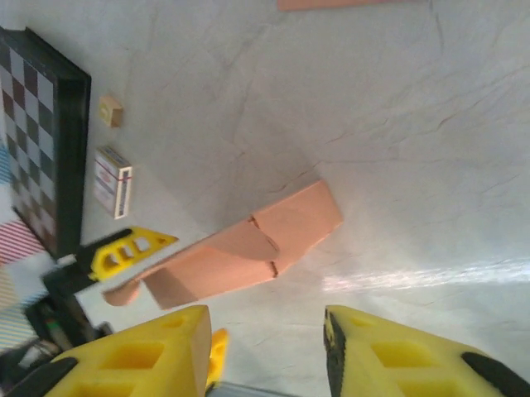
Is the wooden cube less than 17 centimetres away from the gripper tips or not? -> No.
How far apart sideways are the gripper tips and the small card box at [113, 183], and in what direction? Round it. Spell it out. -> Left by twenty-one centimetres.
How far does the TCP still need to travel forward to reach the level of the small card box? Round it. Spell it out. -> Thirty-four centimetres.
